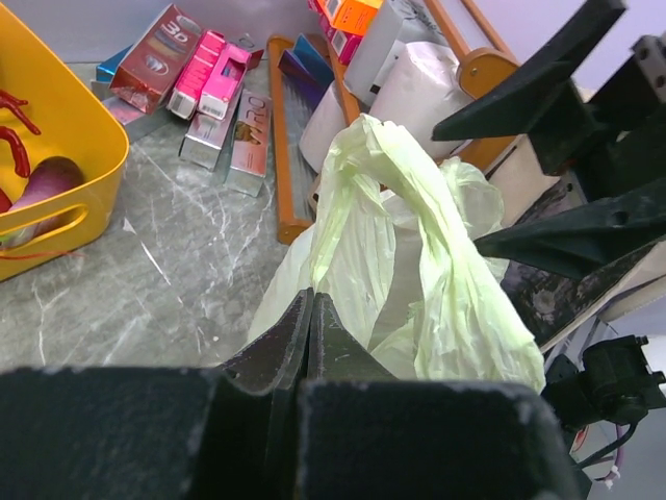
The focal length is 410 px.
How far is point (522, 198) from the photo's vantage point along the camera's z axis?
43.7 centimetres

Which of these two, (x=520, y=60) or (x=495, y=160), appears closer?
(x=495, y=160)

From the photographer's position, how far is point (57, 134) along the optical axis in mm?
435

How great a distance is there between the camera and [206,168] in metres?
0.55

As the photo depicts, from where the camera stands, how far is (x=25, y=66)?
0.42 meters

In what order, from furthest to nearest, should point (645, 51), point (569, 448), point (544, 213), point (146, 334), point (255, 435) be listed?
1. point (569, 448)
2. point (544, 213)
3. point (146, 334)
4. point (645, 51)
5. point (255, 435)

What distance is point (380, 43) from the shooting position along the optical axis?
0.47m

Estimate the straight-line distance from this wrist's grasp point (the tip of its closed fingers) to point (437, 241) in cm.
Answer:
6.0

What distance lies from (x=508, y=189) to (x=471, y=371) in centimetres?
35.3

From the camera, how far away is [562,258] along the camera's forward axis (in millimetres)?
251

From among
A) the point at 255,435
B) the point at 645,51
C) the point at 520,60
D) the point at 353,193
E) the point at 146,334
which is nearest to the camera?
the point at 255,435

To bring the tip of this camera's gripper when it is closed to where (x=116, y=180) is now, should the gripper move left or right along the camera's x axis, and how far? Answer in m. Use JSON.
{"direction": "left", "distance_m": 0.189}

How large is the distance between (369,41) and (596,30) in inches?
12.21

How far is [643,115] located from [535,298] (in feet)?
0.91

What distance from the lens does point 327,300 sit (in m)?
0.13

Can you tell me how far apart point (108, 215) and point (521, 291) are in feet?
1.52

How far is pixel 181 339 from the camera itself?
405 mm

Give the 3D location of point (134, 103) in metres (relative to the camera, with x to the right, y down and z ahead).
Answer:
(-0.245, -0.185, 0.503)

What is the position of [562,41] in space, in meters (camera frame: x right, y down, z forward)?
(0.138, -0.126, 0.240)

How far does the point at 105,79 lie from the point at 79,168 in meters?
0.14

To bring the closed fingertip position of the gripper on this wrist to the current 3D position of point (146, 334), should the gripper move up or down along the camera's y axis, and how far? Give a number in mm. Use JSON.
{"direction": "down", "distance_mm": 62}

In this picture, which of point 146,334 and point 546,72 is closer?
point 546,72

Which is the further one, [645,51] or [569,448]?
[569,448]

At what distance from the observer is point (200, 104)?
54.2 centimetres

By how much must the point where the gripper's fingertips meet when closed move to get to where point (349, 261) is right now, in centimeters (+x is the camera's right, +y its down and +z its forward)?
(1.3, -1.4, 2.5)

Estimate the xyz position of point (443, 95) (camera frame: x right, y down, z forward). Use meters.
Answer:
(0.110, -0.154, 0.396)

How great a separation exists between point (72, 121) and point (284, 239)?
26.4 centimetres
